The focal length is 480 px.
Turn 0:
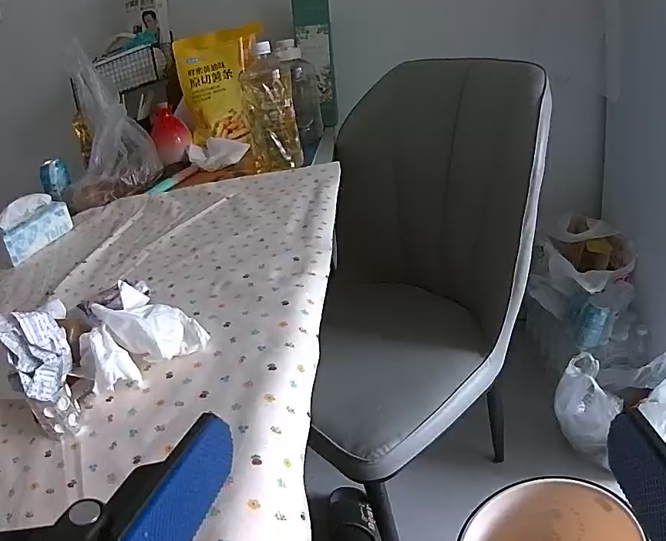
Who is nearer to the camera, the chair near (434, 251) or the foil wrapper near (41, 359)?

foil wrapper

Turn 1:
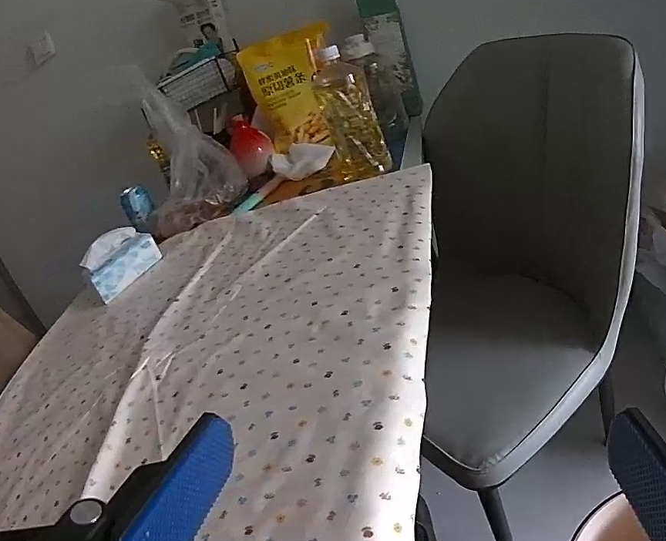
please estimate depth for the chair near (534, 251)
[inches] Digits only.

33.5

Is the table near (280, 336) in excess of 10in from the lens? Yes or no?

yes

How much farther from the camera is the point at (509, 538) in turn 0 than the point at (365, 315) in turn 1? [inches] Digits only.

4.7

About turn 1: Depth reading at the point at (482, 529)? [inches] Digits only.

35.3

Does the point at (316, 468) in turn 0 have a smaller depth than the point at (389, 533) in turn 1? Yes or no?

no

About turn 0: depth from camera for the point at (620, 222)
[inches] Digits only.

44.1

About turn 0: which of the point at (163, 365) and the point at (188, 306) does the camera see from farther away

point at (188, 306)

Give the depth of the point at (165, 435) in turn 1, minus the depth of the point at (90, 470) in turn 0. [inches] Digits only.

5.3

